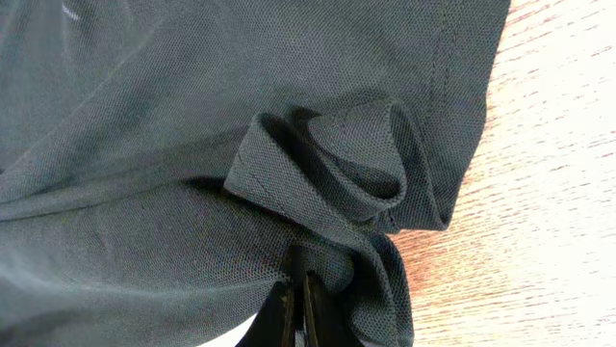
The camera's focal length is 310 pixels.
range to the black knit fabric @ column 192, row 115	13.7 cm
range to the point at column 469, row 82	10.4 cm
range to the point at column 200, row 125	13.7 cm
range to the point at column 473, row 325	12.0 cm
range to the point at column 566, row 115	10.0 cm
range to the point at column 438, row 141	11.0 cm
